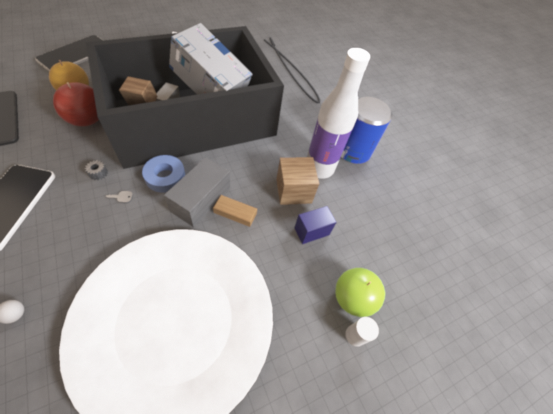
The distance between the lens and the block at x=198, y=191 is 47.9 centimeters.
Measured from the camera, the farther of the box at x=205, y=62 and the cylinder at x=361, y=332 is the box.
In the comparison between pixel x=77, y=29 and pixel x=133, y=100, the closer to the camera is pixel x=133, y=100.
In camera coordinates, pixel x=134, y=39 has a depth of 55.9 centimeters.
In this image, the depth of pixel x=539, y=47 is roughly 97.2 centimeters.
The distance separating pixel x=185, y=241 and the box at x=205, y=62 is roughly 30.0 centimeters.
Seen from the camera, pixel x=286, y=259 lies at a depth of 48.6 centimeters.
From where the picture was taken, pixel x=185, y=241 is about 46.7 centimeters away.
